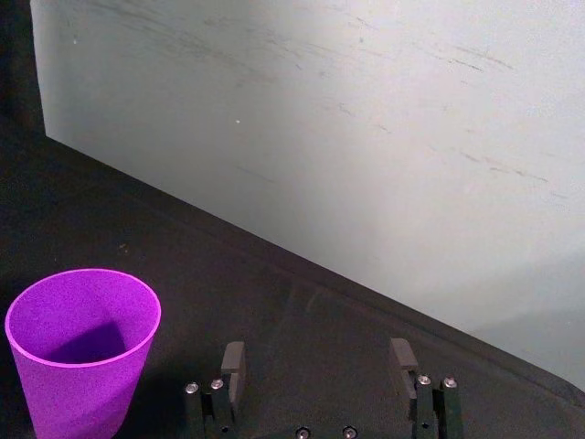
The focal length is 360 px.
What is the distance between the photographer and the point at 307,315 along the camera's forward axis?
350 mm

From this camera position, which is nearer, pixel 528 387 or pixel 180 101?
pixel 528 387

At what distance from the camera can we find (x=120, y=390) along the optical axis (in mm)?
174

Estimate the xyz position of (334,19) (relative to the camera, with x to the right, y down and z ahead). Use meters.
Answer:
(0.070, -0.335, 0.598)

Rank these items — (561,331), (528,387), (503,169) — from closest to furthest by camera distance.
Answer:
(528,387)
(503,169)
(561,331)

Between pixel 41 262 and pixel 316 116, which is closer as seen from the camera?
pixel 41 262

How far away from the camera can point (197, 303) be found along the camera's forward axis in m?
0.323

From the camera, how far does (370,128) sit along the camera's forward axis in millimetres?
643

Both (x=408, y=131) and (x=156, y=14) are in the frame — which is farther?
(x=156, y=14)

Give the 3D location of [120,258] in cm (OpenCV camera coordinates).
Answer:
(-16.3, 3.6, 34.0)

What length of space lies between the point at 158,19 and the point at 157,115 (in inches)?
7.28

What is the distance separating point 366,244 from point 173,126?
1.570ft

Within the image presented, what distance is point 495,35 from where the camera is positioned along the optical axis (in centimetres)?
53.6

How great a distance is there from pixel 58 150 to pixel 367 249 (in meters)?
0.551

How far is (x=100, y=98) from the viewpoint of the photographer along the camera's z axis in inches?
31.63

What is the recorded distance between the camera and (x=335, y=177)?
697 millimetres

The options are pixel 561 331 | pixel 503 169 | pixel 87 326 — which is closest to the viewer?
pixel 87 326

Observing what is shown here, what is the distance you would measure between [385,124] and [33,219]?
0.532 m

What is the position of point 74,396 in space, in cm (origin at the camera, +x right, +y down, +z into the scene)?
(-9.6, 7.8, 15.7)

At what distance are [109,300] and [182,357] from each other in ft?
0.319

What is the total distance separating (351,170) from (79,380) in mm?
591

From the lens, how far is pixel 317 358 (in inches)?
12.23

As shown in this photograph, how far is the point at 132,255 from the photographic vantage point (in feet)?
1.140
